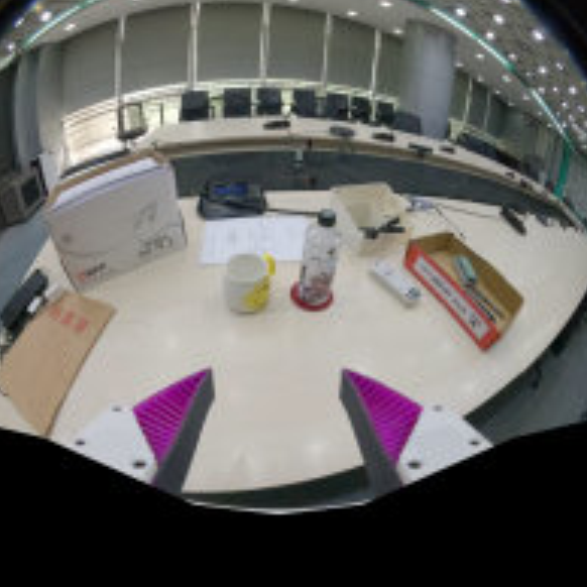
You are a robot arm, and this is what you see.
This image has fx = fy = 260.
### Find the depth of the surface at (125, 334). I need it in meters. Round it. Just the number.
0.43

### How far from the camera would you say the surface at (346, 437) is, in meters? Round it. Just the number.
0.35

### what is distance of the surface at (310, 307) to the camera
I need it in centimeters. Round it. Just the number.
53

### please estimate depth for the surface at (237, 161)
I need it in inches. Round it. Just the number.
75

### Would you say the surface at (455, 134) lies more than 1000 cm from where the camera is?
no

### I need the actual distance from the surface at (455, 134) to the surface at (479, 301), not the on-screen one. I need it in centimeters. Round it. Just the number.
746

